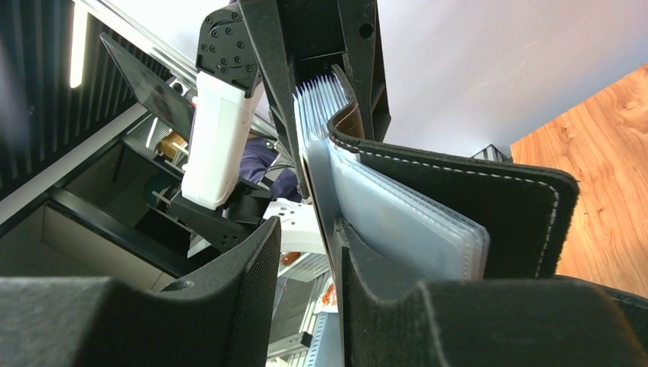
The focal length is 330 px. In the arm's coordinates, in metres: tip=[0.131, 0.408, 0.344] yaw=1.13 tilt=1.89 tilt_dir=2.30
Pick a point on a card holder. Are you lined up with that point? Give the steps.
Card holder: at (516, 198)
Spot straight below the gripper: below the image
Error right in the image ~ 0.065 m
Error up in the image ~ -0.058 m, after correcting for the viewing angle (in raw pixels, the point is above the landing spot)
Image right, in the arm's axes = (cos(yaw), sin(yaw)) = (cos(1.13), sin(1.13)) = (0.427, 0.904)
Image up, in the arm's axes = (-sin(yaw), cos(yaw)) = (-0.904, 0.427)
Move = error right * image right + error up * image up = 0.065 * (0.427, 0.904) + (-0.058) * (-0.904, 0.427) = (0.080, 0.034) m
Target = tip + move = (0.131, 0.408) + (0.080, 0.034) = (0.211, 0.442) m
Distance to move = sqrt(0.080**2 + 0.034**2) = 0.087 m
Lined up (within 0.02 m)? 0.087 >= 0.02, so no
